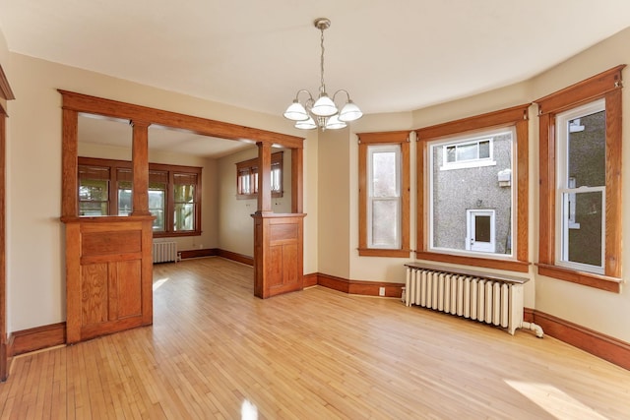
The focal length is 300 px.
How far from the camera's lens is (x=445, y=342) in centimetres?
300

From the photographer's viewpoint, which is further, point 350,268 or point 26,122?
point 350,268

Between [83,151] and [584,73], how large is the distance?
329 inches

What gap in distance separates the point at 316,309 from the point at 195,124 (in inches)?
113

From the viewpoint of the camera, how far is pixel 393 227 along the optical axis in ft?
14.9

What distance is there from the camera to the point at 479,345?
2949mm

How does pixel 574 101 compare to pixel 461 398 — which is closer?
pixel 461 398

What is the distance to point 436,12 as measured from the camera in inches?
84.7

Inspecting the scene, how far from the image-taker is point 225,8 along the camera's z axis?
2094 millimetres

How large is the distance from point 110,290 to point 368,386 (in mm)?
2778

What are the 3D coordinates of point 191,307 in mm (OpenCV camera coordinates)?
(-1685, 1329, 4062)

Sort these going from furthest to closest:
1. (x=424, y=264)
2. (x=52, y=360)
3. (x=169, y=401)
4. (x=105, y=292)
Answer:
(x=424, y=264), (x=105, y=292), (x=52, y=360), (x=169, y=401)

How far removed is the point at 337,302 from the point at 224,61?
10.9 feet

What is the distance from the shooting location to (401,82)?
338 centimetres

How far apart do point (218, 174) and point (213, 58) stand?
19.1ft

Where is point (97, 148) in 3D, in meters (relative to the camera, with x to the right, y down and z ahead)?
(-4.80, -1.37, 6.59)

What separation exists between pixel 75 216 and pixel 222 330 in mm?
1892

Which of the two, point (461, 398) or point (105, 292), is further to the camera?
point (105, 292)

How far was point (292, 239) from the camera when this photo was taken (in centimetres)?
480

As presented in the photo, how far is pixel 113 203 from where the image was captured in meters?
6.86

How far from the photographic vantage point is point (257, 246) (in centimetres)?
451

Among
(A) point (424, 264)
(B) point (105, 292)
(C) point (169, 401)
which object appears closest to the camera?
(C) point (169, 401)

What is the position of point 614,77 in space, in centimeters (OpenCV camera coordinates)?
(256, -113, 254)
